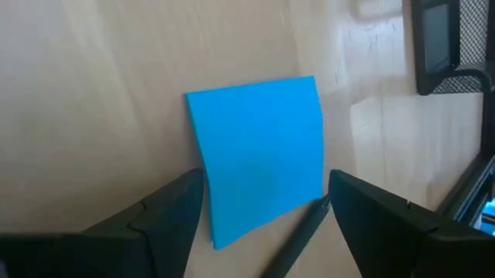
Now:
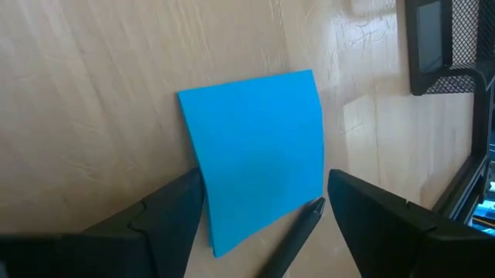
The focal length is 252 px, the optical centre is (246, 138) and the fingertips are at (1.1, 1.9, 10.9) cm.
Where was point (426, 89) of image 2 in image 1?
[432, 90]
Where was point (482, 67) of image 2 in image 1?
[488, 67]
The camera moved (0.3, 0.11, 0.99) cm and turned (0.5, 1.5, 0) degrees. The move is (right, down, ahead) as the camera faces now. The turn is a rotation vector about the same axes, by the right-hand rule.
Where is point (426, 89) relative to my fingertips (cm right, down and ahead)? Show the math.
Same point in image 1: (432, 90)
Lens distortion: small
Without the rotation = (432, 90) rotated by (-0.5, -1.5, 0) degrees = (422, 93)
Shift in x = 422 - 426 = -4 px, too small to triangulate
Depth: about 23.5 cm
Right of the camera: about 17.1 cm
Down from the camera: about -4.6 cm
From the fingertips = (right, down, depth) - fingertips = (17.1, -4.6, 23.5) - (1.1, 1.9, 10.9) = (16.0, -6.5, 12.6) cm
If I closed now, would that point be between the fingertips? no
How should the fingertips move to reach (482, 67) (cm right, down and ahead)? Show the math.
Same point in image 1: (488, 67)
Lens distortion: small
Without the rotation = (488, 67) rotated by (-0.5, -1.5, 0) degrees = (475, 71)
Shift in x = 475 - 482 = -7 px, too small to triangulate
Depth: about 24.0 cm
Right of the camera: about 22.8 cm
Down from the camera: about -6.9 cm
From the fingertips = (right, down, depth) - fingertips = (22.8, -6.9, 24.0) - (1.1, 1.9, 10.9) = (21.7, -8.8, 13.1) cm
If I closed now, would that point be between the fingertips? no
